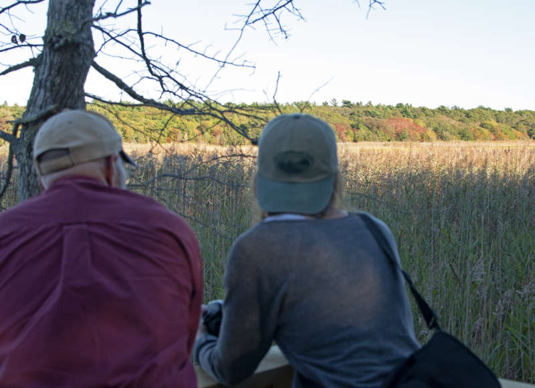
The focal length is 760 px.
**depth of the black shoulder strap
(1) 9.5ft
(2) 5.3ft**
(2) 5.3ft

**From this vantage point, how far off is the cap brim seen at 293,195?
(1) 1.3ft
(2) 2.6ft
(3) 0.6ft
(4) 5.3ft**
(4) 5.3ft

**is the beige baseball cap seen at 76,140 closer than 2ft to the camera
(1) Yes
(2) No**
(2) No

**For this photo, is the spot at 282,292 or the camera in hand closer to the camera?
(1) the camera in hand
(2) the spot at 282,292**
(2) the spot at 282,292

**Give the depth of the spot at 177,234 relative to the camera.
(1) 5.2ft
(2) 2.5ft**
(1) 5.2ft

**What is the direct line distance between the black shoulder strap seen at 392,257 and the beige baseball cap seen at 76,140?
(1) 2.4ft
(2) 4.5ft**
(1) 2.4ft

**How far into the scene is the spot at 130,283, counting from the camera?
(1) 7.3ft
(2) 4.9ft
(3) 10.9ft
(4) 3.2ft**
(2) 4.9ft

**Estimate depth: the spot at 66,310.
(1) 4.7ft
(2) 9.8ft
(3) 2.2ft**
(1) 4.7ft

